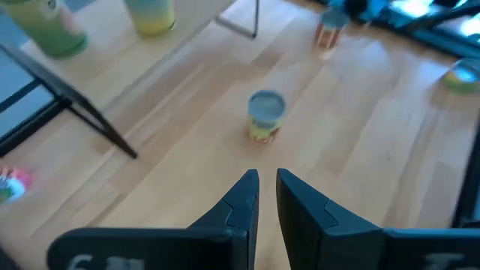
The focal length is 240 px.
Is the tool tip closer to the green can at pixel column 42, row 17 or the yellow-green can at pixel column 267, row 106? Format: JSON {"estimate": "yellow-green can"}
